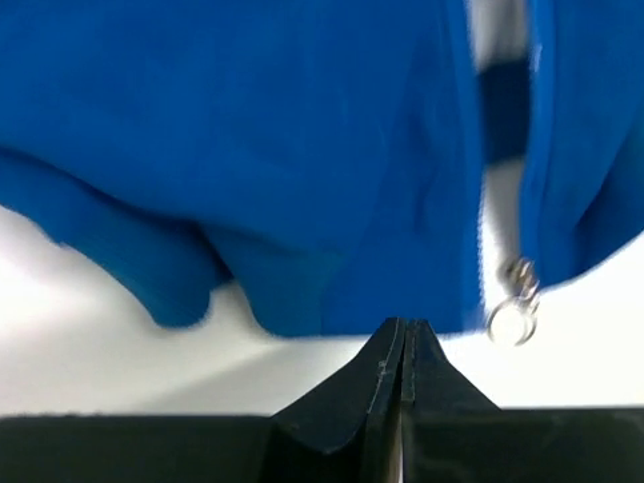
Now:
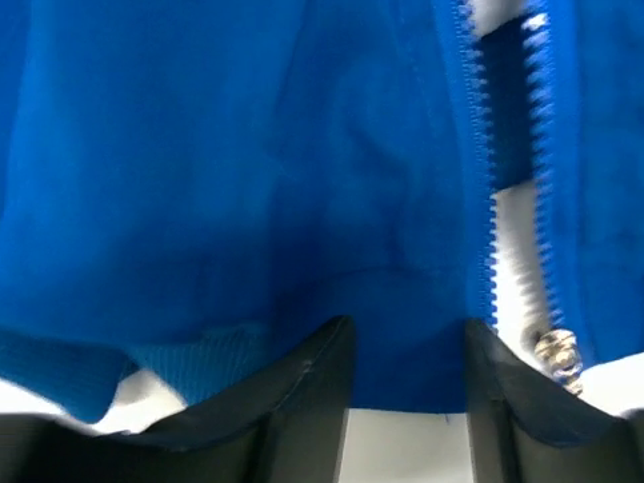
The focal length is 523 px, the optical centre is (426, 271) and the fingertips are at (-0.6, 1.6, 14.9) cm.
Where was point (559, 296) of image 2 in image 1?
[531, 234]
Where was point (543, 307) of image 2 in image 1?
[516, 245]
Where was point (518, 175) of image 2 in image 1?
[498, 156]
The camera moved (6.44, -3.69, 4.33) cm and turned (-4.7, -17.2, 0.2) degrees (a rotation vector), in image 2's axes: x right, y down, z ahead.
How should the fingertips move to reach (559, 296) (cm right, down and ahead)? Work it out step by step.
In image 1: (531, 234)
Lens distortion: small
Without the rotation = (531, 234) rotated by (4.7, 17.2, -0.2) degrees = (713, 183)
Disparity in x = 713 - 559 = 154 px
Pixels from centre = 713 - 426 = 287 px
Depth = (focal length × move right - pixels from centre × move ahead) / disparity = (523 × 6.44 - 287 × 4.33) / 154 = (3368.12 - 1242.71) / 154 = 2125.41 / 154 = 13.8 cm
Right of the camera = (x - centre x) × depth / focal length = (559 - 426) × 13.8 / 523 = 3.5 cm
Down from the camera = (y - centre y) × depth / focal length = (296 - 271) × 13.8 / 523 = 0.7 cm
From the fingertips = (right, down, depth) - fingertips = (3.5, 0.7, 13.8) - (-0.6, 1.6, 14.9) = (4.1, -0.9, -1.1) cm
Between the fingers? maybe
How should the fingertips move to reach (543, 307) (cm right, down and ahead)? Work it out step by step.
In image 1: (516, 245)
Lens distortion: small
Without the rotation = (516, 245) rotated by (4.7, 17.2, -0.2) degrees = (693, 196)
Disparity in x = 693 - 543 = 150 px
Pixels from centre = 693 - 426 = 267 px
Depth = (focal length × move right - pixels from centre × move ahead) / disparity = (523 × 6.44 - 267 × 4.33) / 150 = (3368.12 - 1156.11) / 150 = 2212.01 / 150 = 14.7 cm
Right of the camera = (x - centre x) × depth / focal length = (543 - 426) × 14.7 / 523 = 3.3 cm
Down from the camera = (y - centre y) × depth / focal length = (307 - 271) × 14.7 / 523 = 1.0 cm
From the fingertips = (right, down, depth) - fingertips = (3.3, 1.0, 14.7) - (-0.6, 1.6, 14.9) = (3.9, -0.6, -0.2) cm
Between the fingers? maybe
